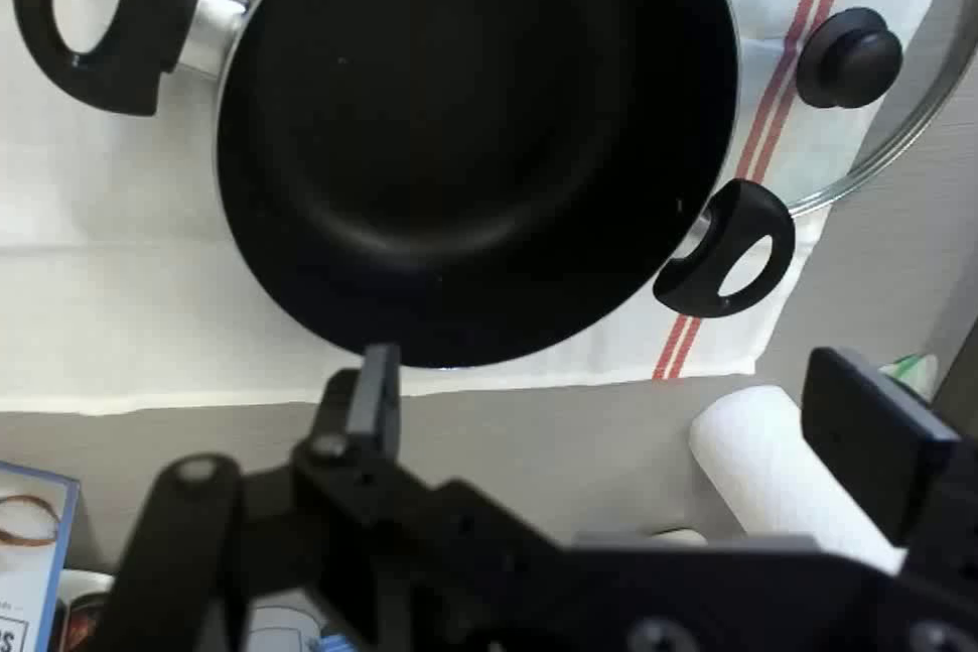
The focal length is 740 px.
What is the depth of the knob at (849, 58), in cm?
45.9
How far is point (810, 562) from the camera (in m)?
0.10
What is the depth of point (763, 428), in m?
0.61
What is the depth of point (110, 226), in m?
0.42
